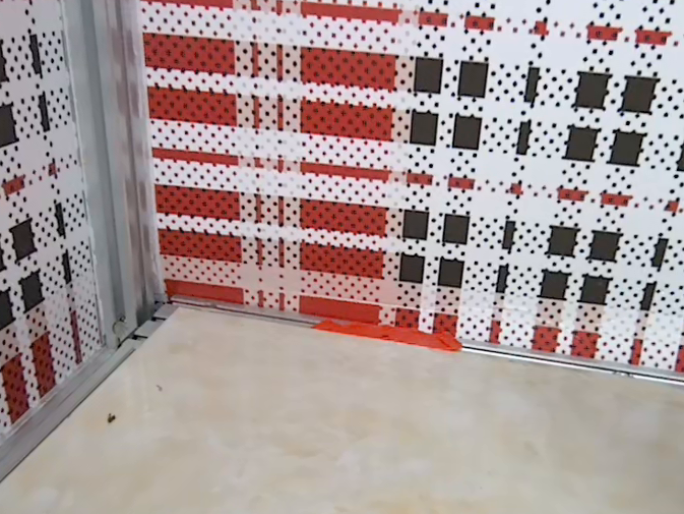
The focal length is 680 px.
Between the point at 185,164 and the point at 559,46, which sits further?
the point at 185,164

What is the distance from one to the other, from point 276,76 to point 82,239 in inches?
7.24

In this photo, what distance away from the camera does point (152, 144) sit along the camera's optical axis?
538mm

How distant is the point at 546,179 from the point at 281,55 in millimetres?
205

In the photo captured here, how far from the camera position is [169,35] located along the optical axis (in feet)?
1.662

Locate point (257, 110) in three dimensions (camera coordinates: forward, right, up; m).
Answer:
(0.515, -0.060, 0.097)

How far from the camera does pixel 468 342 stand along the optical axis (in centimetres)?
53.8

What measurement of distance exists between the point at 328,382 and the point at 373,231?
0.135 metres

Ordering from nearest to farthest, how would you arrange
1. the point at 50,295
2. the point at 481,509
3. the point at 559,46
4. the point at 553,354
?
the point at 481,509
the point at 559,46
the point at 50,295
the point at 553,354

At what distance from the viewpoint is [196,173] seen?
54.0 cm

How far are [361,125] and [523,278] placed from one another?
0.164 meters

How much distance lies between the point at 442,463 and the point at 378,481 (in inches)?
1.58

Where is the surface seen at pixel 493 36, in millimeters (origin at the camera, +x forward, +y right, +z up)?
(465, 102, 134)

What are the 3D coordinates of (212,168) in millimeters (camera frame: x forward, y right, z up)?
(537, -97, 61)

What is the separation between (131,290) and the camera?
0.544 meters

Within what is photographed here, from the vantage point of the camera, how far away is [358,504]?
338 millimetres

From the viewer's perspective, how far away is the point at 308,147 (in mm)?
518

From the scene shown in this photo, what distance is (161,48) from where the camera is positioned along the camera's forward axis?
51.1 centimetres

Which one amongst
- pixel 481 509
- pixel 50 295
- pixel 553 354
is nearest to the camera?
pixel 481 509

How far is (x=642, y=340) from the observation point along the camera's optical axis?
519mm

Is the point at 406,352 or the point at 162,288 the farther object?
the point at 162,288

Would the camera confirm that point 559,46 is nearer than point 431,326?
Yes

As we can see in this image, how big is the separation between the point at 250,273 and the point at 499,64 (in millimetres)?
243
